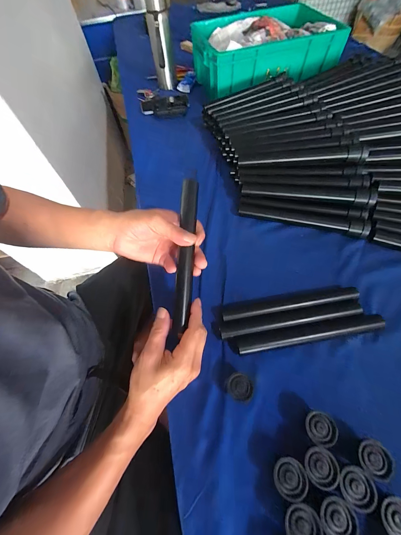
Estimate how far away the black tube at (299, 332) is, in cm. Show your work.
Edges: (232, 347), (383, 320)
Actual size ≈ 23.3 cm
Apparent size = √((383 - 232)² + (347 - 320)²) = 153 px
Focal length ≈ 220 px
Distance from the camera = focal length × actual size / apparent size = 220 × 23.3 / 153 = 33.5 cm
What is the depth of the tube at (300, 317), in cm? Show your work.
Edges: (220, 331), (360, 305)
Actual size ≈ 22.2 cm
Apparent size = √((360 - 220)² + (331 - 305)²) = 142 px
Distance from the camera = focal length × actual size / apparent size = 220 × 22.2 / 142 = 34.4 cm
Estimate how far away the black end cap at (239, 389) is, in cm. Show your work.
Edges: (239, 372), (239, 401)
Actual size ≈ 3.9 cm
Apparent size = 401 - 372 = 29 px
Distance from the camera = focal length × actual size / apparent size = 220 × 3.9 / 29 = 29.6 cm
